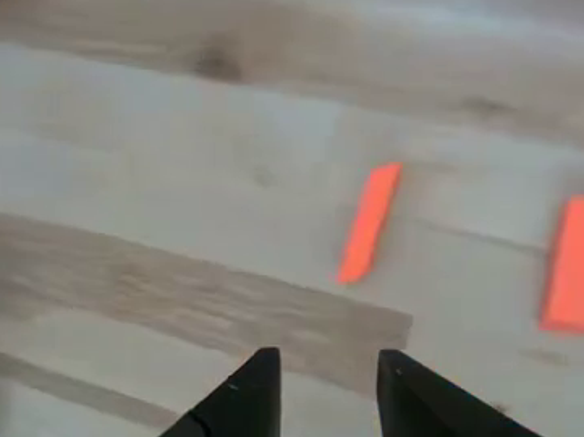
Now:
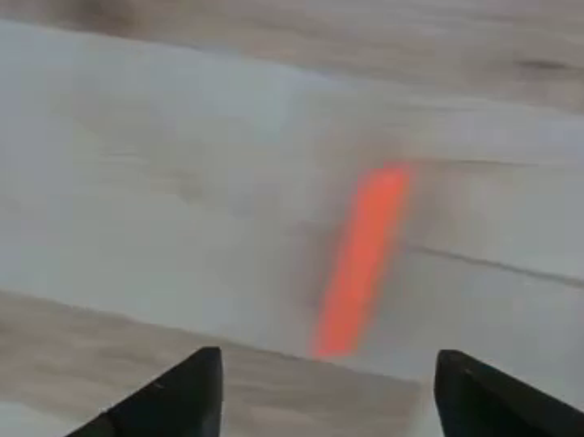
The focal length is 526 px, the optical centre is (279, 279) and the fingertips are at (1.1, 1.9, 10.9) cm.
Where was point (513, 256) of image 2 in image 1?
[467, 225]
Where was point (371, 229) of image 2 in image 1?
[376, 205]
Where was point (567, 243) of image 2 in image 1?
[501, 217]
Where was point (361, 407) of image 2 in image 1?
[368, 330]
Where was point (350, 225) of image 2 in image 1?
[362, 203]
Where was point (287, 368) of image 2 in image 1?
[317, 300]
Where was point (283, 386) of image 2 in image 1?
[314, 313]
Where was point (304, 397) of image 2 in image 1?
[328, 322]
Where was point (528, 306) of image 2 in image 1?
[477, 260]
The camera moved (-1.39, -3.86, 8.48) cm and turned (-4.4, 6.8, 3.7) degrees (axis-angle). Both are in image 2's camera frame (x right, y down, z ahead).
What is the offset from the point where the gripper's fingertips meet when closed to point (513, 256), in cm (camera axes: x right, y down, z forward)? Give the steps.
In image 1: (467, 225)
Lens distortion: small
Corrected for the turn = (467, 225) rotated by (4.4, -6.8, -3.7) degrees = (396, 176)
Parallax in x = 396 − 513 = -117 px
Pixels from centre = 396 − 279 = 117 px
Depth = (focal length × move right − pixels from centre × move ahead) / parallax = (526 × (-1.39) − 117 × 8.48) / (-117) = (-731.14 − 992.16) / (-117) = -1723.3 / (-117) = 14.7 cm
Right of the camera = (x − centre x) × depth / focal length = (513 − 279) × 14.7 / 526 = 6.5 cm
Down from the camera = (y − centre y) × depth / focal length = (256 − 279) × 14.7 / 526 = -0.6 cm
Offset = (right, down, depth) − fingertips = (6.5, -0.6, 14.7) − (1.1, 1.9, 10.9) = (5.4, -2.5, 3.8) cm
If I closed now, would that point be between the fingertips? no
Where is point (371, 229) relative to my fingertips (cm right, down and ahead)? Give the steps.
In image 1: (376, 205)
Lens distortion: small
Corrected for the turn = (376, 205) rotated by (4.4, -6.8, -3.7) degrees = (307, 160)
Parallax in y = 160 − 229 = -69 px
Pixels from centre = 160 − 279 = -119 px
Depth = (focal length × move down − pixels from centre × move ahead) / parallax = (526 × (-3.86) − (-119) × 8.48) / (-69) = (-2030.36 − (-1009.12)) / (-69) = -1021.24 / (-69) = 14.8 cm
Right of the camera = (x − centre x) × depth / focal length = (371 − 279) × 14.8 / 526 = 2.6 cm
Down from the camera = (y − centre y) × depth / focal length = (229 − 279) × 14.8 / 526 = -1.4 cm
Offset = (right, down, depth) − fingertips = (2.6, -1.4, 14.8) − (1.1, 1.9, 10.9) = (1.5, -3.3, 3.9) cm
If I closed now, would that point be between the fingertips? no
